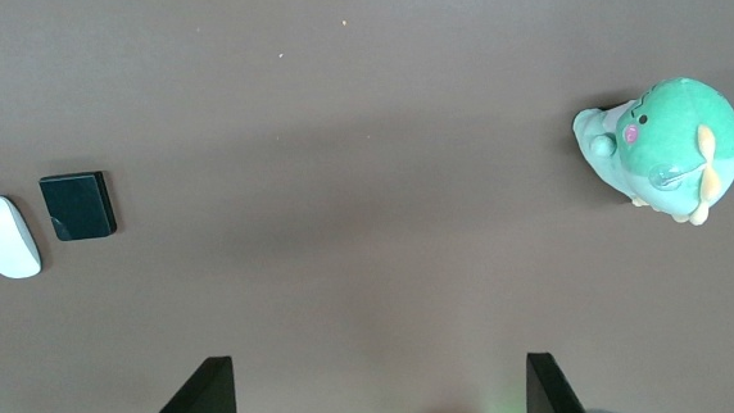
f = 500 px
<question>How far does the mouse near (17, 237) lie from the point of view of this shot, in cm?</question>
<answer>62.7 cm from the camera.</answer>
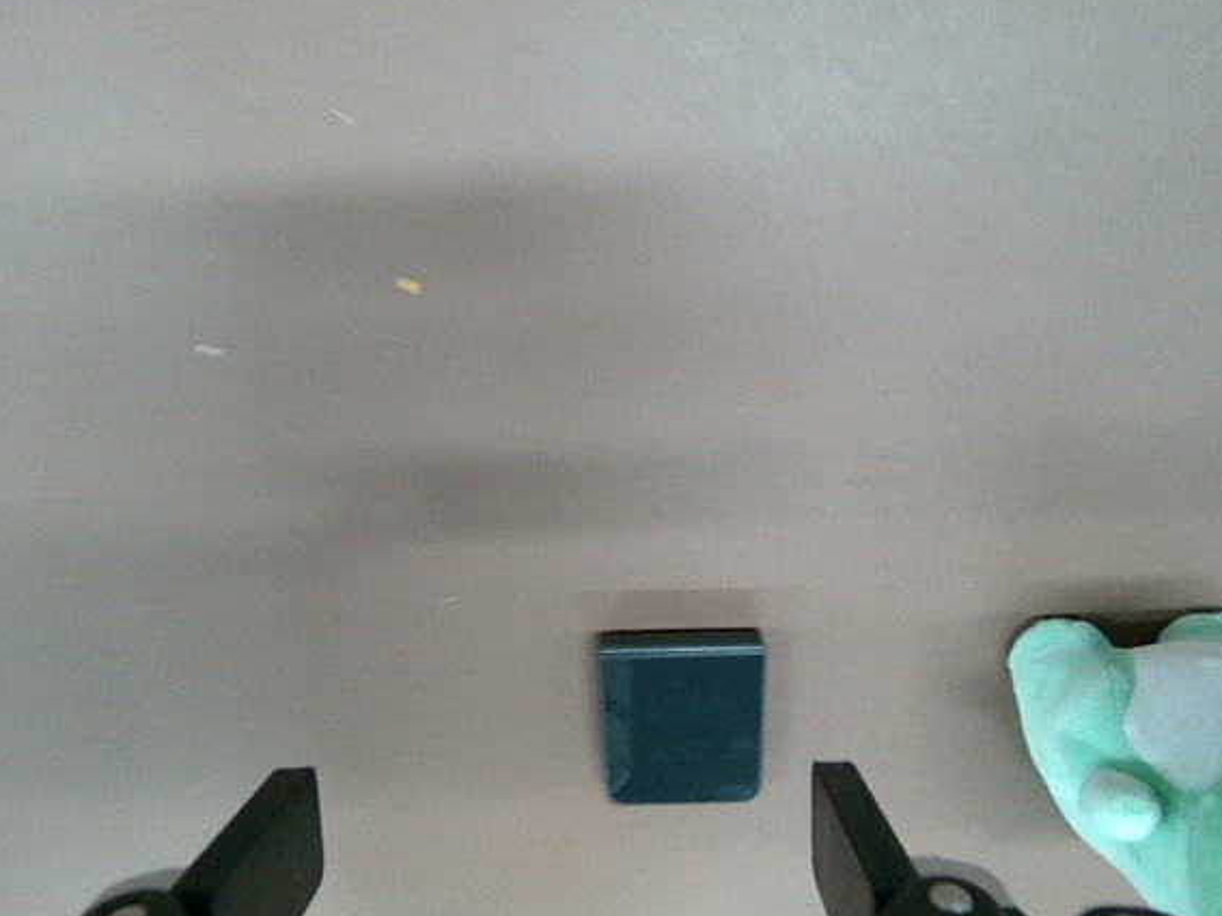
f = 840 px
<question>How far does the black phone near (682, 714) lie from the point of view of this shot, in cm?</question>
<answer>36.3 cm from the camera.</answer>
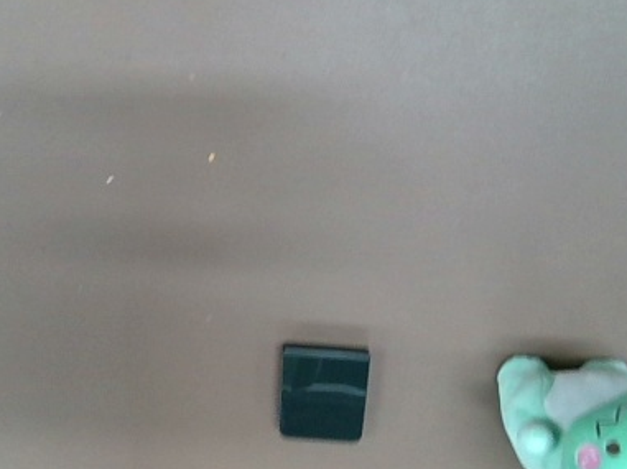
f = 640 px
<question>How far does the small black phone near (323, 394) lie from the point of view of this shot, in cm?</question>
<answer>52.6 cm from the camera.</answer>
